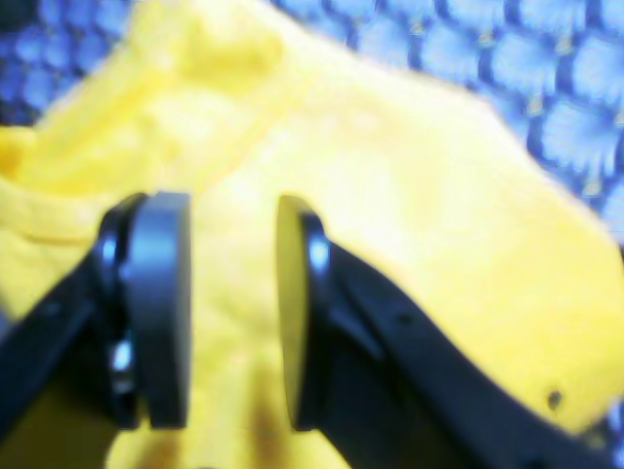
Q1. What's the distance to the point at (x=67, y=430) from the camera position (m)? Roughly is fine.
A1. Roughly 0.07m.

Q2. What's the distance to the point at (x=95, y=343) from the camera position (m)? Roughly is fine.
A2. Roughly 0.08m.

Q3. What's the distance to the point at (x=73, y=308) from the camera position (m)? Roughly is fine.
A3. Roughly 0.08m.

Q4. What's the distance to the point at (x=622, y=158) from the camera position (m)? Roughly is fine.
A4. Roughly 0.20m.

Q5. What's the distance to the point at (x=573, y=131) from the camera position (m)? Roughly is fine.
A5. Roughly 0.21m.

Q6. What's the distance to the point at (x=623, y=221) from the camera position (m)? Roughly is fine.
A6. Roughly 0.20m.

